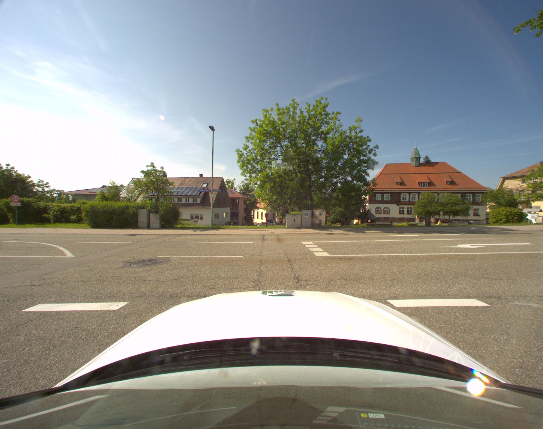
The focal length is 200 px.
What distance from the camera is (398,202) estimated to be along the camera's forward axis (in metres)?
55.3

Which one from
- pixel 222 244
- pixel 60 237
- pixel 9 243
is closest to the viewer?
pixel 222 244

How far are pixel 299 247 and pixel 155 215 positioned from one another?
12.9 metres

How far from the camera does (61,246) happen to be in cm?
919

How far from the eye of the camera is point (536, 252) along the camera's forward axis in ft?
24.2

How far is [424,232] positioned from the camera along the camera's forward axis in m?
13.8

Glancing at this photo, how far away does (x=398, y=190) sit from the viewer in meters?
54.6

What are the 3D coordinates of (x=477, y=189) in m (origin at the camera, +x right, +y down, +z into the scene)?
(50.21, -5.90, 50.37)

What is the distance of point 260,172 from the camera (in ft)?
60.1

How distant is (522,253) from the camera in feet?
23.8

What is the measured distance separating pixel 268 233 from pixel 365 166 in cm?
1177

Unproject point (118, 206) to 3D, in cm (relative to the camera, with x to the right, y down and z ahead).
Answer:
(-1251, -56, 1625)

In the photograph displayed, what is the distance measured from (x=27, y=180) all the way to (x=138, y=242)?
35.6 m

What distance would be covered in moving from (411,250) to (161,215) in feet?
53.7

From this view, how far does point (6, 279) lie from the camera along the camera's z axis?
4892 millimetres

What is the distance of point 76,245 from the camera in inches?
374

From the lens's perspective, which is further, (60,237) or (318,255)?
(60,237)

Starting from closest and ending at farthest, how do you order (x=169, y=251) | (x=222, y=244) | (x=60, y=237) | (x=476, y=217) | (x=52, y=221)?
(x=169, y=251) < (x=222, y=244) < (x=60, y=237) < (x=52, y=221) < (x=476, y=217)

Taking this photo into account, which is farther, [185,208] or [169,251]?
[185,208]

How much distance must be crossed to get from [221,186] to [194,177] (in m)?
6.42

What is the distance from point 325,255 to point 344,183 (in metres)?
10.9

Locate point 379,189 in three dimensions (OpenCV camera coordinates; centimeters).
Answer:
(2881, -645, 5596)
